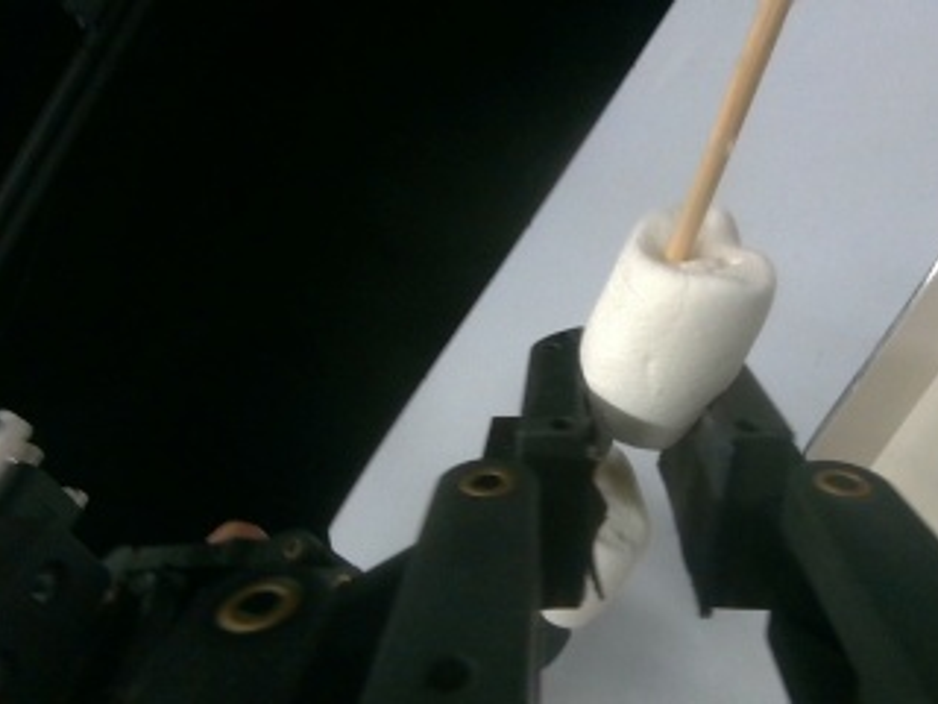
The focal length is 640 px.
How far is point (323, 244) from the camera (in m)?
0.895
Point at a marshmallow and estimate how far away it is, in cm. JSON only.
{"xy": [681, 315], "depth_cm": 8.2}
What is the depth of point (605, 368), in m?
0.089
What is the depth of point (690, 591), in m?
0.204
